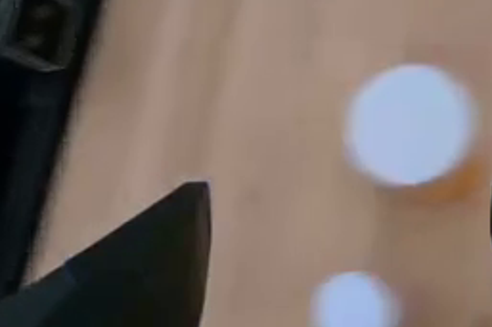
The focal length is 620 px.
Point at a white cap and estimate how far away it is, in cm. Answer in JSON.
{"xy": [410, 132], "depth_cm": 21.7}
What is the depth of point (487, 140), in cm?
27.2
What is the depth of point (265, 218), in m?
0.30
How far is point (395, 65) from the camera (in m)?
0.30
